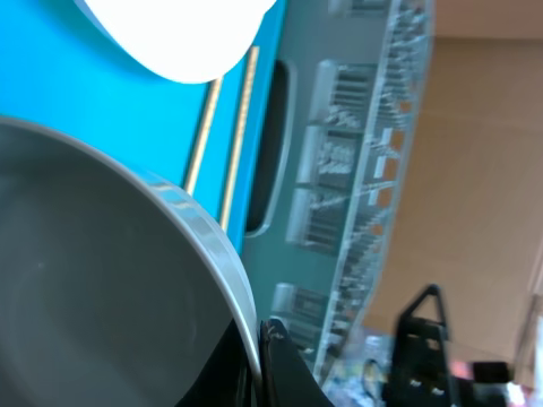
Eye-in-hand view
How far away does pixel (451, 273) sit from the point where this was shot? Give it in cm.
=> 90.8 cm
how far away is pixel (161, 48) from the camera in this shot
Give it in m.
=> 0.170 m
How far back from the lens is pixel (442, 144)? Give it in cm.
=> 90.8 cm
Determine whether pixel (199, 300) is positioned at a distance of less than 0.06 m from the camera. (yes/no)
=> no
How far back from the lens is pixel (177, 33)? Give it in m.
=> 0.178 m
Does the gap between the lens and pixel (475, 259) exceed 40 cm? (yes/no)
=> yes
